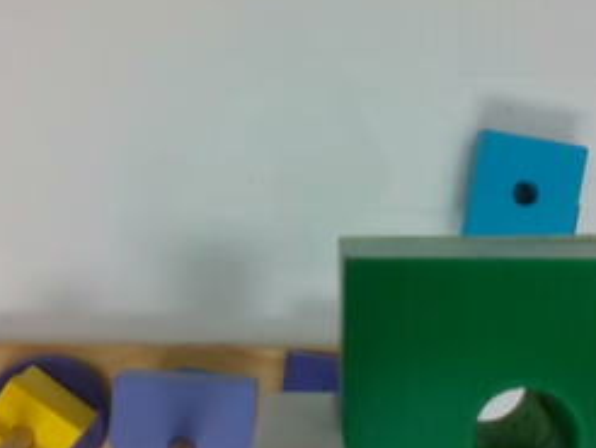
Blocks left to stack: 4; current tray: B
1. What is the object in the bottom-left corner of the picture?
It is a yellow block resting on a round purple piece.
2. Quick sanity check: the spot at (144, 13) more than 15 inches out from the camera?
yes
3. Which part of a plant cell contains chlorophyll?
The chloroplast
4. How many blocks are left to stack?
There are 4 blocks left to stack.
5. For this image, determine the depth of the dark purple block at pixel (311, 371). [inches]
18.3 inches
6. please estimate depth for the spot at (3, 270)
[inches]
19.6 inches
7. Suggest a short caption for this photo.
Colourful blocks with holes on a white surface
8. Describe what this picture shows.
A large green block with a round hole is seen close up over a white surface, with a blue block behind it and yellow and purple pieces along the bottom edge.
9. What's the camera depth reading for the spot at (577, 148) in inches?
18.5 inches
